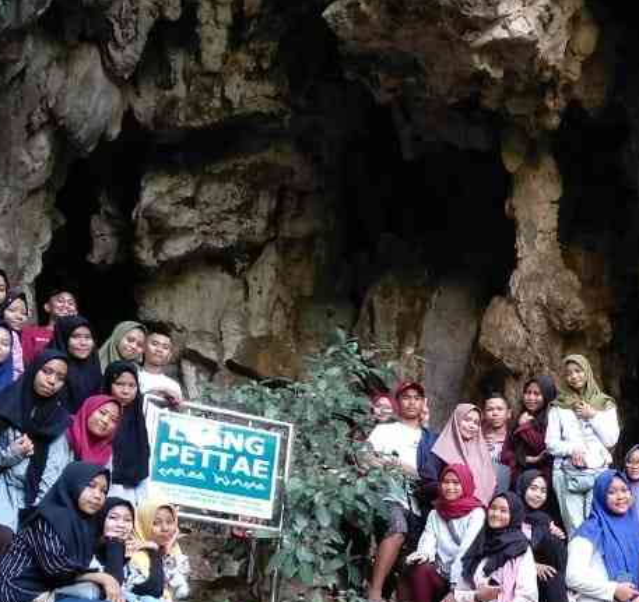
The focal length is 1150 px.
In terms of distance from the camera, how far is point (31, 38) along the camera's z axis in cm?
958

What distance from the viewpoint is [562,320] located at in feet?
33.8

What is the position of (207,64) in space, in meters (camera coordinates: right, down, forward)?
(-1.03, -2.16, 10.56)

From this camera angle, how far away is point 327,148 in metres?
11.8

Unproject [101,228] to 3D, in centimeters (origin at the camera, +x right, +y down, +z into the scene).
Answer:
(-223, -74, 1166)

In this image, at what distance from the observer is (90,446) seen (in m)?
5.81

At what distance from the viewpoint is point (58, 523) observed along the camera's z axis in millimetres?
4940

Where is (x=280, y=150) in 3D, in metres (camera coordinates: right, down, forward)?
(-0.39, -1.50, 11.46)

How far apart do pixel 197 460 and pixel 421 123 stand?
18.3 ft

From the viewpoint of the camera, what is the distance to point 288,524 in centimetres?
670

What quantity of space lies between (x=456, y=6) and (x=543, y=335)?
305 cm

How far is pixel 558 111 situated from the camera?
32.6ft

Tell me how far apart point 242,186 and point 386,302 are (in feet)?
6.27

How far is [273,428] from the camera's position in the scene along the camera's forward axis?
6.56 metres

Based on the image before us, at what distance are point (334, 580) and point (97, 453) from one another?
1.73 m

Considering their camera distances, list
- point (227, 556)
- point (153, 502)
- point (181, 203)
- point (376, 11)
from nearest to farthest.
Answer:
point (153, 502) < point (227, 556) < point (376, 11) < point (181, 203)

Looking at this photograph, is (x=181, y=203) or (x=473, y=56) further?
(x=181, y=203)

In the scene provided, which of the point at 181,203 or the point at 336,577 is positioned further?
the point at 181,203

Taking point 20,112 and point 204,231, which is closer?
point 20,112

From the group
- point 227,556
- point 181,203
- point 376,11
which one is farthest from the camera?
point 181,203

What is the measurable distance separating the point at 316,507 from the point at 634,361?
17.0ft

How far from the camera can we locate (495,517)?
605cm

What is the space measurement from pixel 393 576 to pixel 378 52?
4.64m
